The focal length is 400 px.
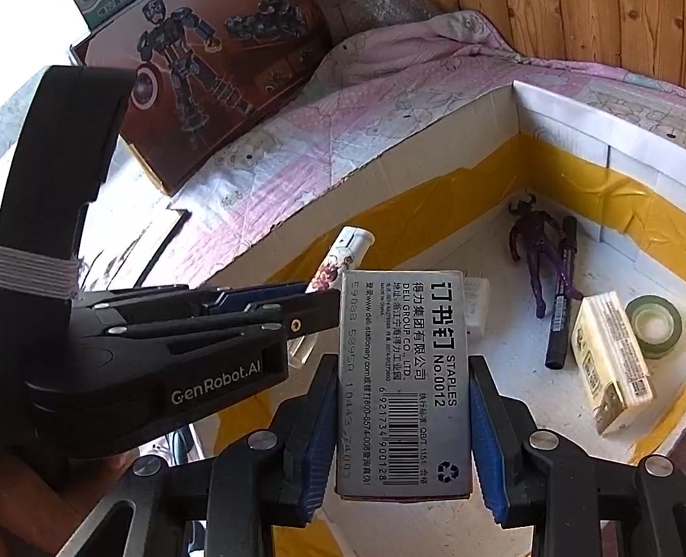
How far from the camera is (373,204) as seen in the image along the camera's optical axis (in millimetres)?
263

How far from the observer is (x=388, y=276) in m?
0.119

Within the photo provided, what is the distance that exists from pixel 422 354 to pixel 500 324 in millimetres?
188

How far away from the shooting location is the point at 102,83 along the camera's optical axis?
8.1 cm

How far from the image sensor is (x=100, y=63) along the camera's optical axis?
1.523ft

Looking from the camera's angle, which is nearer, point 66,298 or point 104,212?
point 66,298

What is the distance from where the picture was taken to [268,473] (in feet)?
0.246

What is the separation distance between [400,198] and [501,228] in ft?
0.365

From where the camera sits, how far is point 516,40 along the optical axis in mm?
492

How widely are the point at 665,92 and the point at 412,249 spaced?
42.1cm

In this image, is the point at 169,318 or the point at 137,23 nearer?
the point at 169,318

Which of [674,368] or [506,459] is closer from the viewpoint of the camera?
[506,459]

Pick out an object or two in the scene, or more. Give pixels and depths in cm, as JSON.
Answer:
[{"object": "tape roll", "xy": [654, 326], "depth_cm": 21.0}, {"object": "black marker", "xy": [561, 304], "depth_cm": 24.6}, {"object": "tissue pack", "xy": [611, 362], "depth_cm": 17.3}]

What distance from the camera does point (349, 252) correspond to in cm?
20.6

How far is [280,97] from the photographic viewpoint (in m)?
0.696

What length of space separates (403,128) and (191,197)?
0.350m

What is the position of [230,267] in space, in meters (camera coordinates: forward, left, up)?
(0.239, 0.070, 0.006)

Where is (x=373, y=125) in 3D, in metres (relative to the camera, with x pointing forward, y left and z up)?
(0.515, -0.038, 0.210)
